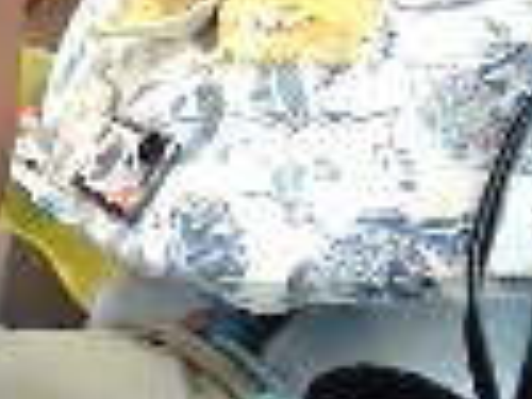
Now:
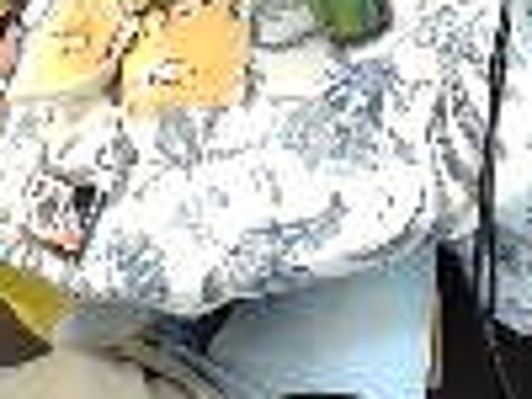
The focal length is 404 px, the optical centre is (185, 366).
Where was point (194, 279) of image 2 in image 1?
[278, 267]
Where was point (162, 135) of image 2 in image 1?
[261, 89]
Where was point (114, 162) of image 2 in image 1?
[196, 114]
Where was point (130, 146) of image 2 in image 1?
[218, 98]
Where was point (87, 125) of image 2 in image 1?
[169, 70]
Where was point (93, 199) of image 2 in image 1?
[163, 153]
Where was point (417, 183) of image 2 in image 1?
out of view
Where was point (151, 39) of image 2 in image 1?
out of view
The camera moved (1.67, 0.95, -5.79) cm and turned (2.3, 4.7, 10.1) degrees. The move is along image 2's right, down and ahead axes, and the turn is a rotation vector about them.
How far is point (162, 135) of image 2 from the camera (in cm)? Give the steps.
Match in image 1: (261, 89)
Lens distortion: too large to triangulate
Depth ~ 29.2 cm
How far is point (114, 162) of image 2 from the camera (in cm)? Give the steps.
Match in image 1: (196, 114)
Lens distortion: too large to triangulate
Depth ~ 32.4 cm
